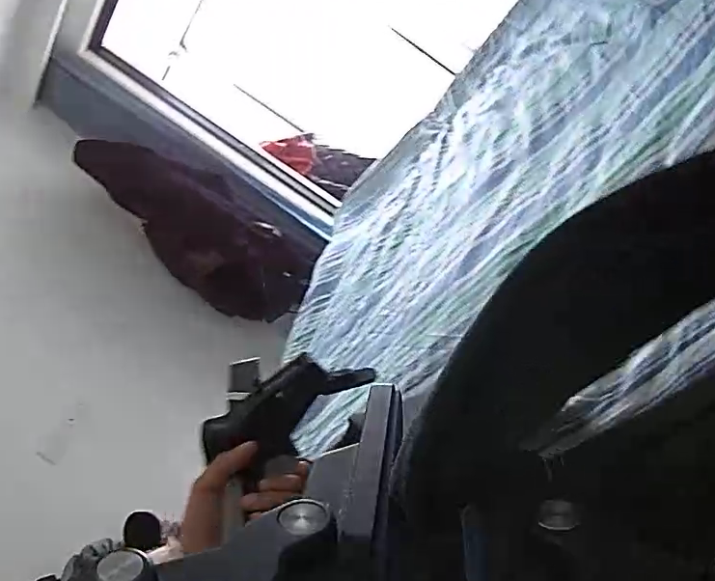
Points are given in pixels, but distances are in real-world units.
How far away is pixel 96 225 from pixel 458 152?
227.9 centimetres

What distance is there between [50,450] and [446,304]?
2.003 m

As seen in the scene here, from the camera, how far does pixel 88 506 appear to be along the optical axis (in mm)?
2049

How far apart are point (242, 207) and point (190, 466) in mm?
1314

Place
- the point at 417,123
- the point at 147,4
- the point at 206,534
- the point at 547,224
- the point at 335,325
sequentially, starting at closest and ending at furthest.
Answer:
the point at 206,534 → the point at 547,224 → the point at 335,325 → the point at 417,123 → the point at 147,4

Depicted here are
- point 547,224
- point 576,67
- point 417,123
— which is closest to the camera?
point 547,224

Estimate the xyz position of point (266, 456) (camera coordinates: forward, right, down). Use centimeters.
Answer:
(48.9, -7.9, 14.2)

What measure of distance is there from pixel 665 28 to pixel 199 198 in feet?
8.187

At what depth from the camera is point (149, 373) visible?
2.558 metres

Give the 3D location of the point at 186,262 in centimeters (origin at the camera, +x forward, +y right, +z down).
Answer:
(287.9, -85.4, -12.7)

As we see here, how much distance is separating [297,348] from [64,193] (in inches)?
83.72

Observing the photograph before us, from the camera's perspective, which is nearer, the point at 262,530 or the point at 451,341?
the point at 262,530

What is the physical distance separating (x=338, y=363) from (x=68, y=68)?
288.1cm

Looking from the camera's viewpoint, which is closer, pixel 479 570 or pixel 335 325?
pixel 479 570

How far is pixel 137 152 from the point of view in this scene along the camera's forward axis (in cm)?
282.5

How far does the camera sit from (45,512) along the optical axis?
1928 mm

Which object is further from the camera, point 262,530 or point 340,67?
point 340,67

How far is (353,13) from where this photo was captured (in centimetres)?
288.7

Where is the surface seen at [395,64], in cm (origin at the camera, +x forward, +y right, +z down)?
(298.9, 18.5, -119.7)

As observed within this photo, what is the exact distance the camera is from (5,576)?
169.3 centimetres

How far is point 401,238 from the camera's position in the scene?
119.7 centimetres

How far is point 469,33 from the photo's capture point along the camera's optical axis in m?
2.666

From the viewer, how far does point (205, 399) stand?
264.3cm
